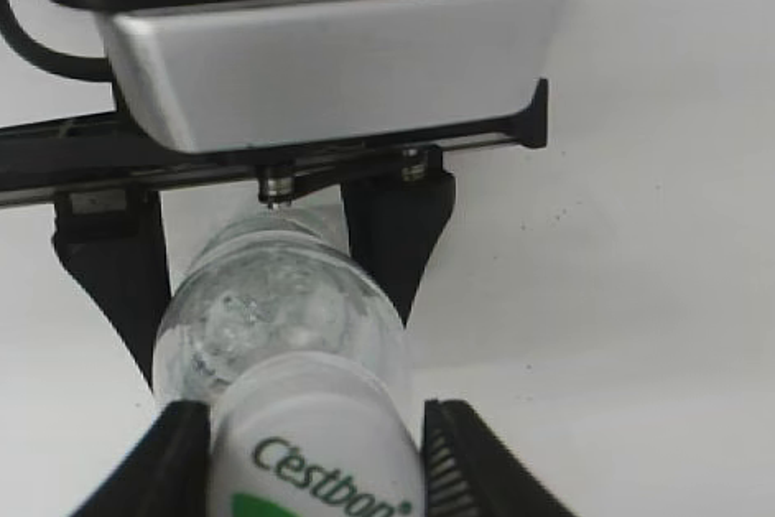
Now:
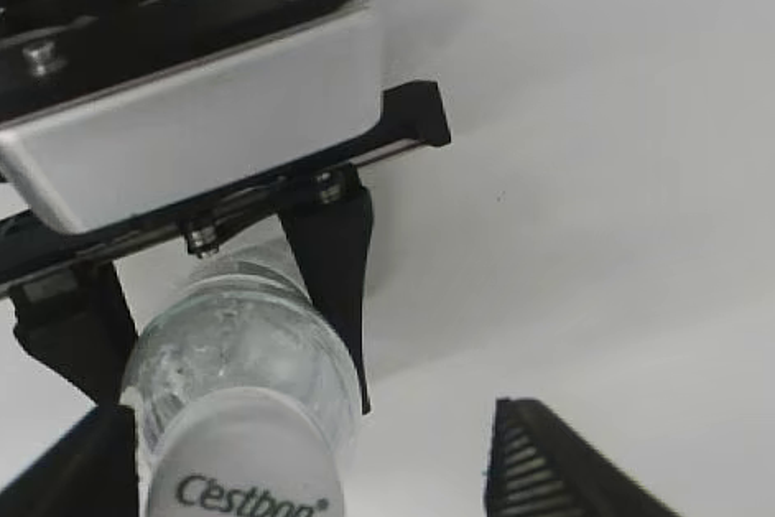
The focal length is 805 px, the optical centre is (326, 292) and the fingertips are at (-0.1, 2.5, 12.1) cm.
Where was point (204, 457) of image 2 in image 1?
[290, 424]
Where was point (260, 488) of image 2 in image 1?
[344, 472]
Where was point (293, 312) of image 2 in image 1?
[364, 283]
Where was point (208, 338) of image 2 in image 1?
[271, 292]
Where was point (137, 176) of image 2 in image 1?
[267, 104]
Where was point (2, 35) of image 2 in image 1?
out of view
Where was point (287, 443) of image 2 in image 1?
[381, 430]
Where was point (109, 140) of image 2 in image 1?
[248, 57]
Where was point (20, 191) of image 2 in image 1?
[125, 91]
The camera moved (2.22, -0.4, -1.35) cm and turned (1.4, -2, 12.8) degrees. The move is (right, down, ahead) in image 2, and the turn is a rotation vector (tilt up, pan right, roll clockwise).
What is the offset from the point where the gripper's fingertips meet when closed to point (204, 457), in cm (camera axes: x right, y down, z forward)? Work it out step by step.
Match in image 1: (290, 424)
Lens distortion: small
Corrected for the turn = (290, 424) rotated by (-1.4, 2, -12.8) degrees = (350, 446)
Shift in x = 350 - 204 = 146 px
Pixels from centre = 350 - 326 = 24 px
Depth = (focal length * move right - pixels from centre * move ahead) / shift = (805 * 2.22 - 24 * (-1.35)) / 146 = (1787.1 - (-32.4)) / 146 = 1819.5 / 146 = 12.5 cm
Right of the camera = (x - centre x) * depth / focal length = (204 - 326) * 12.5 / 805 = -1.9 cm
Down from the camera = (y - centre y) * depth / focal length = (457 - 292) * 12.5 / 805 = 2.6 cm
Offset = (right, down, depth) - fingertips = (-1.9, 2.6, 12.5) - (-0.1, 2.5, 12.1) = (-1.8, 0.1, 0.4) cm
If I closed now, would that point be between the fingertips? yes
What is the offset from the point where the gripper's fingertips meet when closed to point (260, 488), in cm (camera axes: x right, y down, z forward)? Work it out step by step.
Match in image 1: (344, 472)
Lens distortion: small
Corrected for the turn = (344, 472) rotated by (-1.4, 2, -12.8) degrees = (414, 481)
Shift in x = 414 - 260 = 154 px
Pixels from centre = 414 - 326 = 88 px
Depth = (focal length * move right - pixels from centre * move ahead) / shift = (805 * 2.22 - 88 * (-1.35)) / 154 = (1787.1 - (-118.8)) / 154 = 1905.9 / 154 = 12.4 cm
Right of the camera = (x - centre x) * depth / focal length = (260 - 326) * 12.4 / 805 = -1.0 cm
Down from the camera = (y - centre y) * depth / focal length = (488 - 292) * 12.4 / 805 = 3.0 cm
Offset = (right, down, depth) - fingertips = (-1.0, 3.0, 12.4) - (-0.1, 2.5, 12.1) = (-0.9, 0.5, 0.3) cm
If I closed now, would that point be between the fingertips? yes
